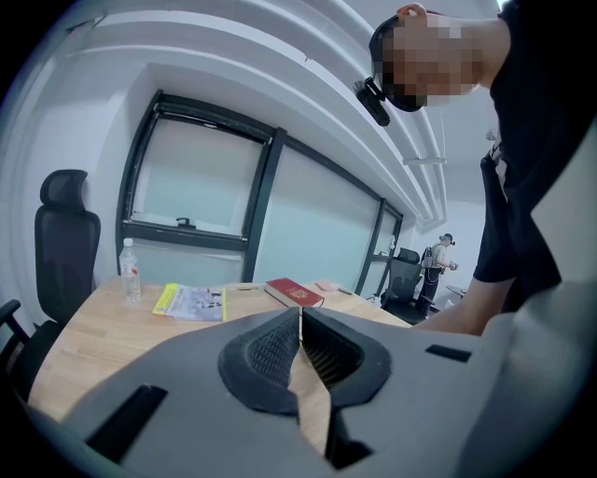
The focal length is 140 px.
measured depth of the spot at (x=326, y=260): 1.6 m.
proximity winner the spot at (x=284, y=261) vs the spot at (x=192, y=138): The spot at (x=192, y=138).
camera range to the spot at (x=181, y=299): 0.4 m.
